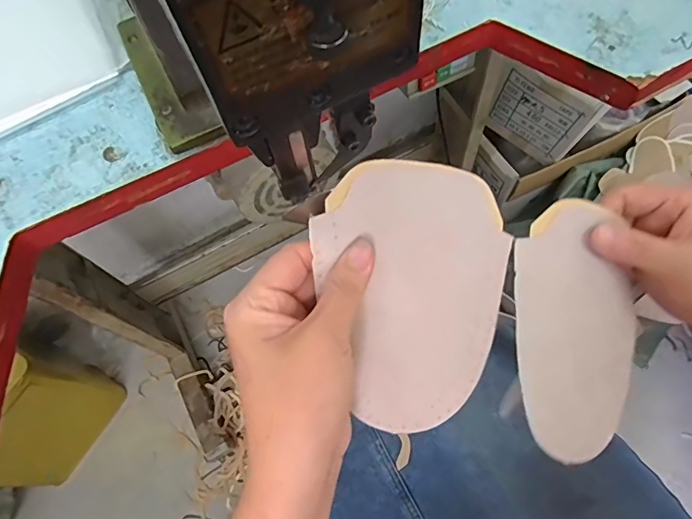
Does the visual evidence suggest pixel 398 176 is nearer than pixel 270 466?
No

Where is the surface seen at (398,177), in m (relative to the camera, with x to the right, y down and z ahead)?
(0.027, -0.041, 0.229)

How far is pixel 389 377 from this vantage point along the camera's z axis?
0.24m

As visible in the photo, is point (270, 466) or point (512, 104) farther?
point (512, 104)

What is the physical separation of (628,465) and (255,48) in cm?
49.9

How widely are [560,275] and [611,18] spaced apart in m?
0.36

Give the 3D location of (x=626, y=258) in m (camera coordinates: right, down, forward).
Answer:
(0.161, -0.001, 0.252)

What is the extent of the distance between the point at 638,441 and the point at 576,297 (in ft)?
3.11

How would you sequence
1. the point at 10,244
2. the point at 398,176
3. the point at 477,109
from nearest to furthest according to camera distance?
the point at 398,176
the point at 10,244
the point at 477,109

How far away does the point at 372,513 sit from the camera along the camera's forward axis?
44.3 cm

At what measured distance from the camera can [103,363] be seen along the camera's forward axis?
1.12 m

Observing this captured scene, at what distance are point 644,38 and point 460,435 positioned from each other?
439mm

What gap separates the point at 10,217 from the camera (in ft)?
1.38

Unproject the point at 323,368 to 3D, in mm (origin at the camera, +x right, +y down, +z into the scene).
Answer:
(-9, 46, 192)

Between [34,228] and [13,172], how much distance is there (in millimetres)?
62

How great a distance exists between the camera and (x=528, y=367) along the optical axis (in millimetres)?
234

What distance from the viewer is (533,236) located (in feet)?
0.81

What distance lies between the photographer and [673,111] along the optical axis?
100.2 cm

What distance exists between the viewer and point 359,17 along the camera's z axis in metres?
0.14

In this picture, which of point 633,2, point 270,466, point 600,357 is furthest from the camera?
point 633,2

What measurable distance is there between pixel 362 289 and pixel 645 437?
3.443ft

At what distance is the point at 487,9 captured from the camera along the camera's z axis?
47.4cm

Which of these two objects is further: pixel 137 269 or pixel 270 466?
pixel 137 269
